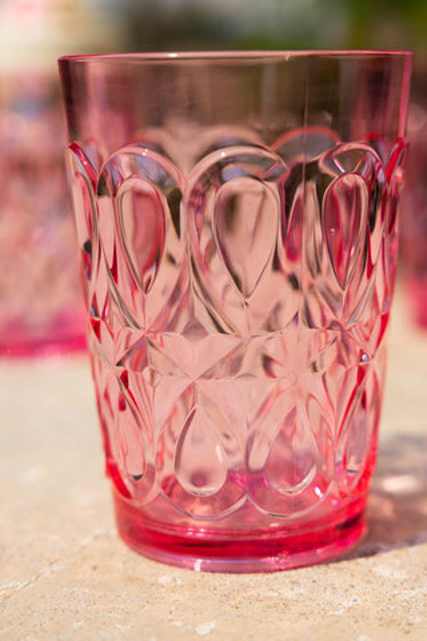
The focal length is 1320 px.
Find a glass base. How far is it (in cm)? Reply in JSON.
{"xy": [236, 545], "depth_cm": 32.8}
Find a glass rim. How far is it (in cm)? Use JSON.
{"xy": [242, 55], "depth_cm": 30.1}
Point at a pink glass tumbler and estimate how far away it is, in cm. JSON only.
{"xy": [236, 293], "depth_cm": 31.2}
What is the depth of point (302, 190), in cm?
31.0
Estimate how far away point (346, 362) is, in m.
0.33
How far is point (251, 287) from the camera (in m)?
0.31
